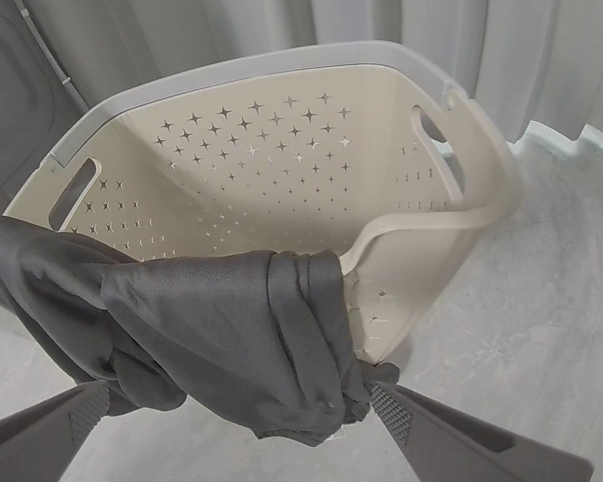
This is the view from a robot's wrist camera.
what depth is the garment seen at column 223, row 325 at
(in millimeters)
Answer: approximately 156 mm
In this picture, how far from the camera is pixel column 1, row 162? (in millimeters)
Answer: approximately 253 mm
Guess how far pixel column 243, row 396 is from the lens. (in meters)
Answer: approximately 0.256 m
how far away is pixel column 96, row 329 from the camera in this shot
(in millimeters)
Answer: approximately 170 mm
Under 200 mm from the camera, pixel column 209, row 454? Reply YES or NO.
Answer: NO
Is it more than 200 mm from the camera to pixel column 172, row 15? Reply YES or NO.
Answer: YES
